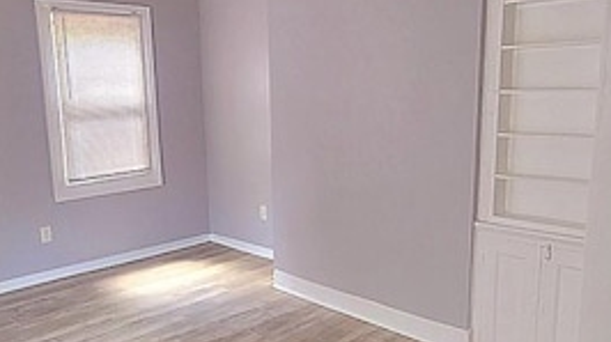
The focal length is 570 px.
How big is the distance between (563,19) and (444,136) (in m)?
0.78

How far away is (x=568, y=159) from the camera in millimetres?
2808

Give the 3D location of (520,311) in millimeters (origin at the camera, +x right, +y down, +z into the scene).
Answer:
(1099, 731, 2927)

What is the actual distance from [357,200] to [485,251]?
2.86ft

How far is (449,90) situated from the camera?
120 inches

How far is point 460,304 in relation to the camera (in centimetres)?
313

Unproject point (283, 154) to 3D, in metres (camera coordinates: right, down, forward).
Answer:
(-0.17, -0.10, 4.02)

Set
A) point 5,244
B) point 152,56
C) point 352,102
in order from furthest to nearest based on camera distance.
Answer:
point 152,56 > point 5,244 > point 352,102

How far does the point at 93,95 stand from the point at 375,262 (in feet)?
8.91

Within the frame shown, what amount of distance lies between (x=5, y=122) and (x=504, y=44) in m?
3.41

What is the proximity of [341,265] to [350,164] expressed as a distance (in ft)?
2.24

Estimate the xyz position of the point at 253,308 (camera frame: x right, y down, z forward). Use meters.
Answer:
(-0.36, 0.96, 3.84)

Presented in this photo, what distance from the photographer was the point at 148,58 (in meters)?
4.91

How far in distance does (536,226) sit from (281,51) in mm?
2006

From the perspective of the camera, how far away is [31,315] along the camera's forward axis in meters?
3.73

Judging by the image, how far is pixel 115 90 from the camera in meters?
4.76

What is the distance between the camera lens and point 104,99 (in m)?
4.70

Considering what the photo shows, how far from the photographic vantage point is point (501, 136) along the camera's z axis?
9.66 feet

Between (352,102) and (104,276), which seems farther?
(104,276)

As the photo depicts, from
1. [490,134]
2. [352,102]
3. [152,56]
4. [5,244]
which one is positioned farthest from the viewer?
[152,56]

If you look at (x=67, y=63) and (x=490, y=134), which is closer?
(x=490, y=134)

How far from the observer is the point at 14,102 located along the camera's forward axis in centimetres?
414
